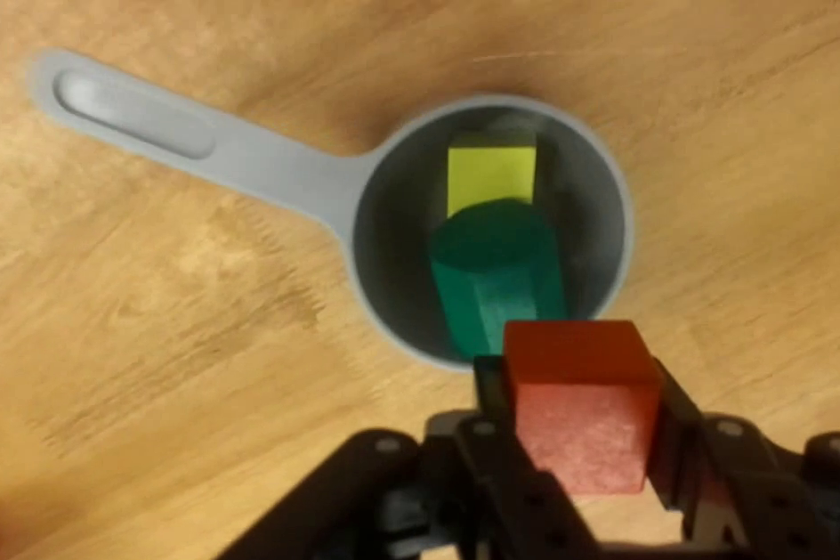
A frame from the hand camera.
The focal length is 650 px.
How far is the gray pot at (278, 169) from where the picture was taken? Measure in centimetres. 17.9 cm
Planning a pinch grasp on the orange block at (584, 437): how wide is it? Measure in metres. 0.033 m
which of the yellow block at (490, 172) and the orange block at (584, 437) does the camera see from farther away The yellow block
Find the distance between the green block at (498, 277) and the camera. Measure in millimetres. 185 mm
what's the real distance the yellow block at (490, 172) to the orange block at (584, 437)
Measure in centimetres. 9.5 cm
